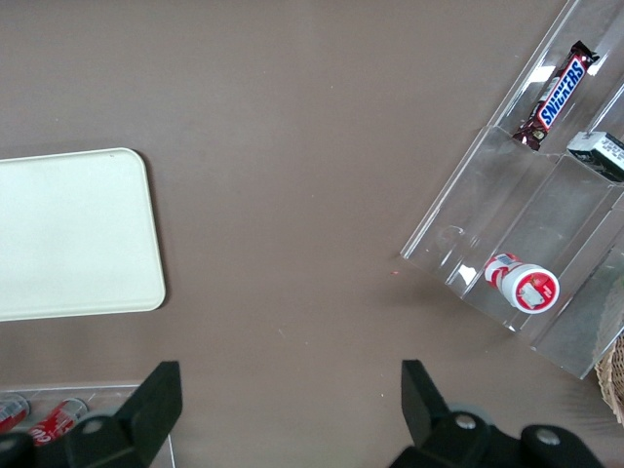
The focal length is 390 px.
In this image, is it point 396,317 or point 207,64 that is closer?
point 207,64

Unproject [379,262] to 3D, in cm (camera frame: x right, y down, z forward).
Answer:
(9.6, 4.9, 60.0)

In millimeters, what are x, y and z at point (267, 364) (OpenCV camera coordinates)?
(-83, 221, 641)

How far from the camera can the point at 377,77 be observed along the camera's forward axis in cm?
55.3

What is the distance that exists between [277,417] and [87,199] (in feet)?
1.54

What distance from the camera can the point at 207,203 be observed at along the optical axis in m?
0.60

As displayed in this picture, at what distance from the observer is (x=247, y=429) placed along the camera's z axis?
26.21 inches

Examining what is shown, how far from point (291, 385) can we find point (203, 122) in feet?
1.45

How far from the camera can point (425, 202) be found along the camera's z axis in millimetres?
580

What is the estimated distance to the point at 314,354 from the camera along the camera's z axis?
0.63 metres

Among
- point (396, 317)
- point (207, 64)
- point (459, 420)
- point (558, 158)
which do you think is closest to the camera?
point (459, 420)

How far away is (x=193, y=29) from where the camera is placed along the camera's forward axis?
0.56 metres

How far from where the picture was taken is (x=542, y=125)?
0.48m

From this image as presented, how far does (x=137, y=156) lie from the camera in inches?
23.09

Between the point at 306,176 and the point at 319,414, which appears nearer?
the point at 306,176

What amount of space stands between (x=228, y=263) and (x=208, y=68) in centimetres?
29.2

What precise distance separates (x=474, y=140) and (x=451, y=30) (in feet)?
0.50

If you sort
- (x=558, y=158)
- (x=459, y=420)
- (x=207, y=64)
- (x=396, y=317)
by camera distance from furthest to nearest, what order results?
(x=396, y=317), (x=207, y=64), (x=558, y=158), (x=459, y=420)

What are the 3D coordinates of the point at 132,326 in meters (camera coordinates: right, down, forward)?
(-0.307, 0.157, 0.642)

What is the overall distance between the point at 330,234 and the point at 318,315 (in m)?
0.13

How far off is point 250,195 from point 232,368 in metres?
0.29

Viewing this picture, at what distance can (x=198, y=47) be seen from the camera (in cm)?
55.9
